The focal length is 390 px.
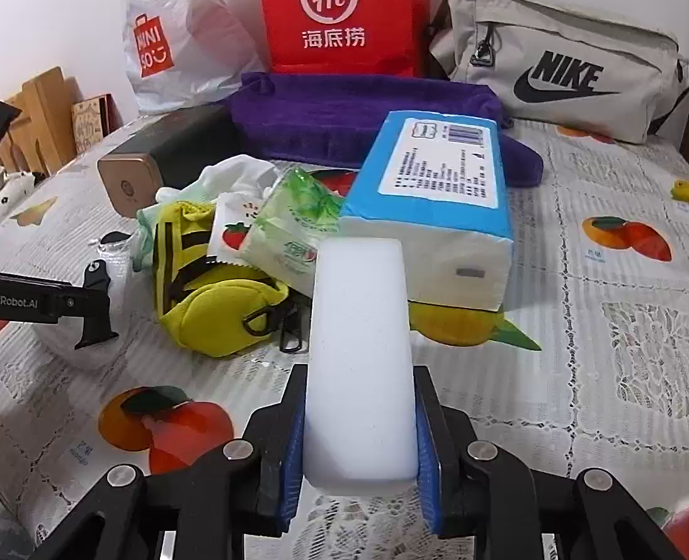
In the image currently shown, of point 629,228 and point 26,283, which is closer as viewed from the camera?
point 26,283

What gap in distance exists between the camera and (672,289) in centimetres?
20.0

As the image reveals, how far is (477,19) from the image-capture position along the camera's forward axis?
398mm

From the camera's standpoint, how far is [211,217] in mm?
231

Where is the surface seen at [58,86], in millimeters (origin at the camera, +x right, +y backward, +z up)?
(-782, -740, 519)

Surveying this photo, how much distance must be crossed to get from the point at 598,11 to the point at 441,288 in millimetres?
476

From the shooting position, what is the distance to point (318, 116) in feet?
1.46

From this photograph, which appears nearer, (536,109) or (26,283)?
(26,283)

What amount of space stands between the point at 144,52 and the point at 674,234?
72.2 cm

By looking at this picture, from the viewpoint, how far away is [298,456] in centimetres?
8.5

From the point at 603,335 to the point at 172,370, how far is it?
0.24 m

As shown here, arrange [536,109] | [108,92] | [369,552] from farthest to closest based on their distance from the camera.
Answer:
[108,92]
[536,109]
[369,552]

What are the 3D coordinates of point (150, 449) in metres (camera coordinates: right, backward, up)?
(-0.094, -0.158, -0.082)

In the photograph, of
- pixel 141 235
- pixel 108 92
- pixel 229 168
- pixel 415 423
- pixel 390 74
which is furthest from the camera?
pixel 108 92

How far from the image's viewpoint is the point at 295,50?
1.643 ft

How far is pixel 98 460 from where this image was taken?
0.15m

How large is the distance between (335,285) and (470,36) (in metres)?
0.47

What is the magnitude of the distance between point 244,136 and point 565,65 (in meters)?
0.39

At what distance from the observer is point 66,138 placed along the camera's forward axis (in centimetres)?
82.2

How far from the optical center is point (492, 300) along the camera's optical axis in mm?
202

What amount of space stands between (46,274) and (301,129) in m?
0.27

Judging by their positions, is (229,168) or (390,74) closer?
(229,168)

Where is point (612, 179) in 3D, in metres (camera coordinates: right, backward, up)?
(0.272, -0.318, 0.103)
